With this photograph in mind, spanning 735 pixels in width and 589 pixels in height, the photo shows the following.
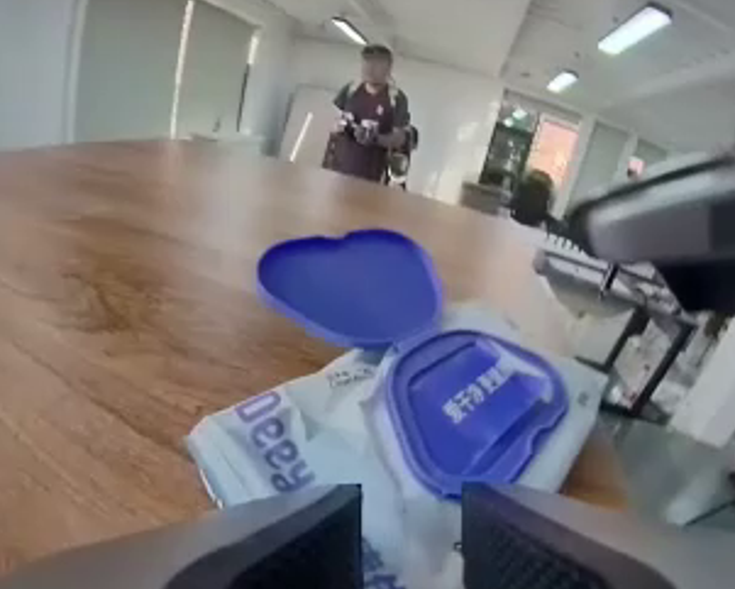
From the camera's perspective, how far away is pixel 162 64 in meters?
3.95

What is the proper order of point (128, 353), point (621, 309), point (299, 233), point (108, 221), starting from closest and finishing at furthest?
point (128, 353)
point (108, 221)
point (299, 233)
point (621, 309)

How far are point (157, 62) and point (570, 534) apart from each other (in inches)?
216.27

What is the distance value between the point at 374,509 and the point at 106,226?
35.5 centimetres

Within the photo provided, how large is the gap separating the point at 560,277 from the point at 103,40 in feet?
15.76

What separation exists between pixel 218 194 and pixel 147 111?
4.86 metres

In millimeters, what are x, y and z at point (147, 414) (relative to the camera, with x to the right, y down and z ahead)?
(-97, 52, 147)

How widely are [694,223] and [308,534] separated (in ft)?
0.53

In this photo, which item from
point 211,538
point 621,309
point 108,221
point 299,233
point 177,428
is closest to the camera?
point 211,538

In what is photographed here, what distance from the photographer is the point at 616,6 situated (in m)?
2.21

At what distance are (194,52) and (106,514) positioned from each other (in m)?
5.81

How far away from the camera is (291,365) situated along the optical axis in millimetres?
200

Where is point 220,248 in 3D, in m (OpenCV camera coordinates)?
(-0.134, -0.042, 0.327)

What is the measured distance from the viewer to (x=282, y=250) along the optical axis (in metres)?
0.20

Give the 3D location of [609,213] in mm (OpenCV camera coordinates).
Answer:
(96, -33, 128)

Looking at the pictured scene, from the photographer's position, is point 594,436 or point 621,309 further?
point 621,309

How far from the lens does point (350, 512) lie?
98 mm

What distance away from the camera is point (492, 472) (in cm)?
13.0

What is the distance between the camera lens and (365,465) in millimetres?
127

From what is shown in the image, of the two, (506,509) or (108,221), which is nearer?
(506,509)

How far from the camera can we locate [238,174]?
65.3 centimetres

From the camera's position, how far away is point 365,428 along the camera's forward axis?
0.14 metres

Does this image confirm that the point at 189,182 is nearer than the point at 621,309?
Yes
